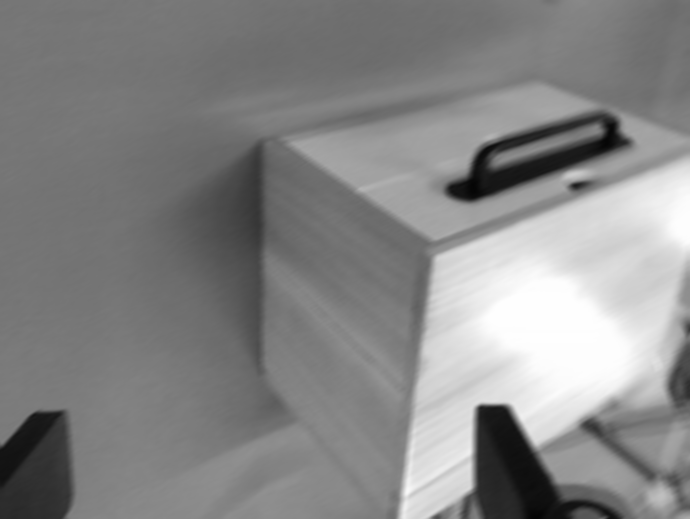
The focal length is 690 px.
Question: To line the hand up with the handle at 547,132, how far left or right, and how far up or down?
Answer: 18.5 centimetres right / 5.3 centimetres up

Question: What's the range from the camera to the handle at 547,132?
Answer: Around 52.5 centimetres

